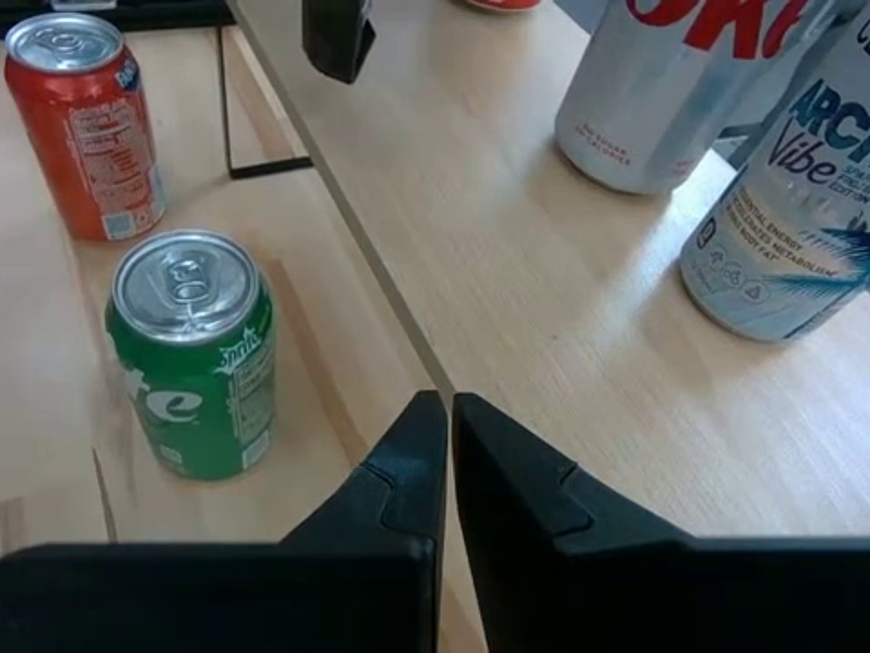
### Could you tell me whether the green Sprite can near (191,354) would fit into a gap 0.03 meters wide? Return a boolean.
false

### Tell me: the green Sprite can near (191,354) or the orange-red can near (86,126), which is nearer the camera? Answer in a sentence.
It's the green Sprite can.

